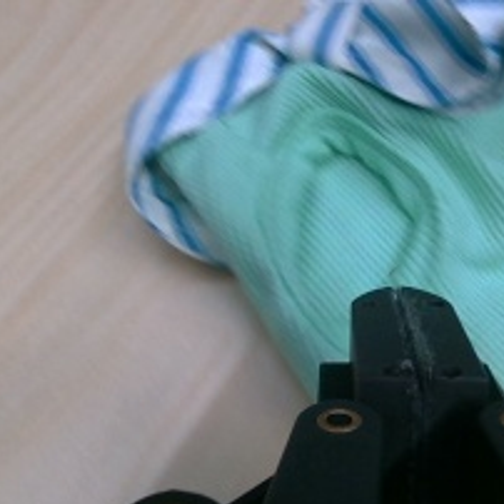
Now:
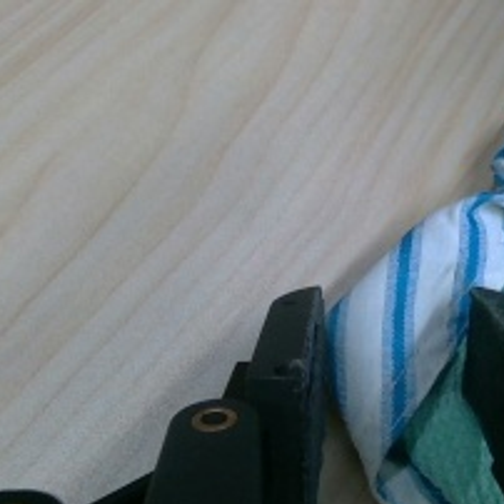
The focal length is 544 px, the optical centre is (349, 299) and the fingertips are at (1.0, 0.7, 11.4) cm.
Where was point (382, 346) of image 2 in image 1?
[159, 111]
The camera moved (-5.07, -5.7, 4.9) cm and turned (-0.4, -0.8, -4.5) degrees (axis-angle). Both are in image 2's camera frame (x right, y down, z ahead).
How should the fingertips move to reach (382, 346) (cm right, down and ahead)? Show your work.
In image 1: (159, 111)
Lens distortion: small
With the camera's turn undone = (159, 111) rotated by (0.4, 0.8, 4.5) degrees = (182, 94)
Shift in y = 94 - 346 = -252 px
Pixels from centre = 94 - 299 = -205 px
Depth = (focal length · move down - pixels from centre · move ahead) / shift = (544 · (-5.7) - (-205) · 4.9) / (-252) = (-3100.8 - (-1004.5)) / (-252) = -2096.3 / (-252) = 8.3 cm
Right of the camera = (x - centre x) · depth / focal length = (382 - 349) · 8.3 / 544 = 0.5 cm
Down from the camera = (y - centre y) · depth / focal length = (346 - 299) · 8.3 / 544 = 0.7 cm
From the fingertips = (right, down, depth) - fingertips = (0.5, 0.7, 8.3) - (1.0, 0.7, 11.4) = (-0.5, 0.0, -3.1) cm
Between the fingers? maybe
